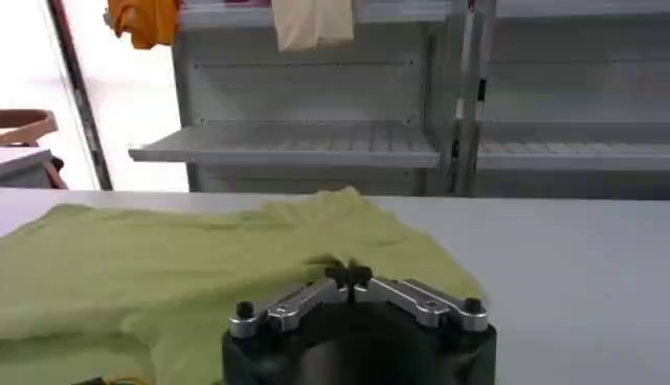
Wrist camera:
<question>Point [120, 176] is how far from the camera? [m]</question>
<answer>around 1.78 metres</answer>
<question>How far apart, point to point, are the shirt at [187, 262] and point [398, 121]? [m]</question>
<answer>around 1.05 metres</answer>
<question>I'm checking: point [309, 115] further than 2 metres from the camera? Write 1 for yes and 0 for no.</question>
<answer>0</answer>
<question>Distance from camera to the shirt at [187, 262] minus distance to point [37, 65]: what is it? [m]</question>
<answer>around -1.29 metres</answer>
